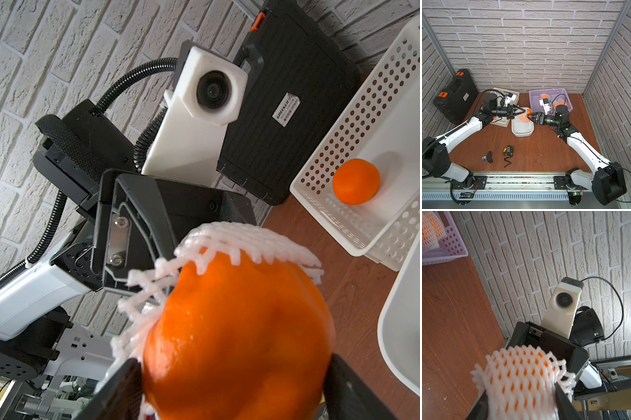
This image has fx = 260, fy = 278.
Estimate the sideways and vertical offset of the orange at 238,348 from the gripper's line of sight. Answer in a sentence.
Move the gripper 0.1 centimetres to the right and 2.2 centimetres up.
